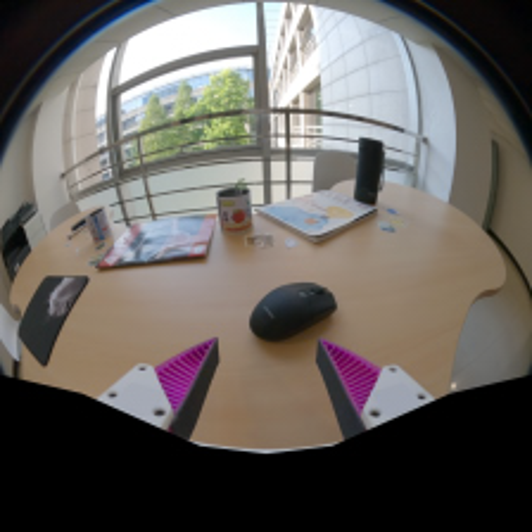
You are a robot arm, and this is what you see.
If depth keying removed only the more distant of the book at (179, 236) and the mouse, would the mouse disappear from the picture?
no
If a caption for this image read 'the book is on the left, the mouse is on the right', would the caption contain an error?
no
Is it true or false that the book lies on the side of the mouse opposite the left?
false
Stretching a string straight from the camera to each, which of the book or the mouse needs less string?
the mouse
